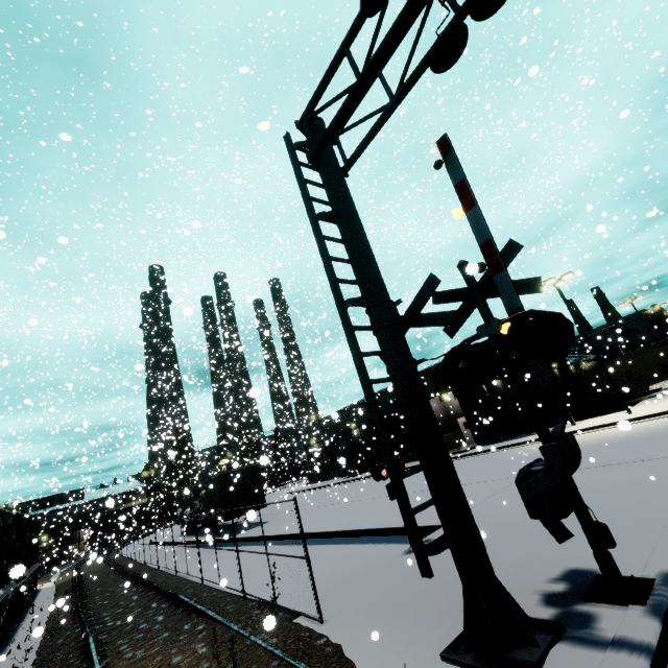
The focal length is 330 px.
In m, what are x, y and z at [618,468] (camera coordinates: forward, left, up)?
(9.95, -8.47, -3.99)

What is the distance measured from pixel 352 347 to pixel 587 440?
61.4ft

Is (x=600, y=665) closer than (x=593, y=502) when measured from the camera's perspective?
Yes

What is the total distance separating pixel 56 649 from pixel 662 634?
1326cm

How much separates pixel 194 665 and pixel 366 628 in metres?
3.06

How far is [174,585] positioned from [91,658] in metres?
5.29

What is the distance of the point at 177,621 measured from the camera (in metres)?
8.16

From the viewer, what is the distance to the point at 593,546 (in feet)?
14.7

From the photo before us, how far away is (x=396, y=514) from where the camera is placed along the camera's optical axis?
12.7 metres

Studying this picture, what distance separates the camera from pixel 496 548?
685cm

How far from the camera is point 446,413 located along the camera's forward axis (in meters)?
33.4

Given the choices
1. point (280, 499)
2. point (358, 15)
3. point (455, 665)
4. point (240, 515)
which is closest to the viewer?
point (455, 665)

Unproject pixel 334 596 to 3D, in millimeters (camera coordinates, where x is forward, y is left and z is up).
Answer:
(6902, -11, -5425)

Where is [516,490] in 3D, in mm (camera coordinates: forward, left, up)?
(10984, -5990, -5132)

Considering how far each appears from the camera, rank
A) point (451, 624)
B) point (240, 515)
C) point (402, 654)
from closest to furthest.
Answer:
1. point (402, 654)
2. point (451, 624)
3. point (240, 515)

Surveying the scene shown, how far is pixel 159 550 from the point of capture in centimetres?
2788

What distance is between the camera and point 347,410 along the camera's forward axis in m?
42.4

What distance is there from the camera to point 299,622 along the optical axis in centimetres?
621

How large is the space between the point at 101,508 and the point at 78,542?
24.5 feet

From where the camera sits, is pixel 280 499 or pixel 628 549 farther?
pixel 280 499

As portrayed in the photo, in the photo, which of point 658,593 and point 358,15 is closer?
point 658,593

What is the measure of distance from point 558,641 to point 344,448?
40588 mm

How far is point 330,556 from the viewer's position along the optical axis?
36.7ft
